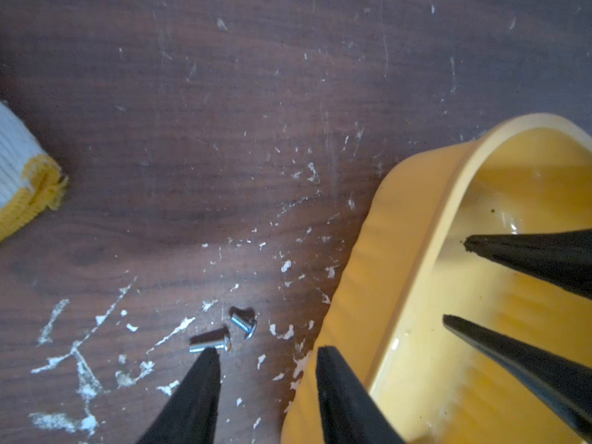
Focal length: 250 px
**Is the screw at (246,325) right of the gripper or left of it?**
left

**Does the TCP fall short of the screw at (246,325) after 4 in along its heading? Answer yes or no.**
no

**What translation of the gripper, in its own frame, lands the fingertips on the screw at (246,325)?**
0.4 in left, 1.3 in down and 1.7 in forward

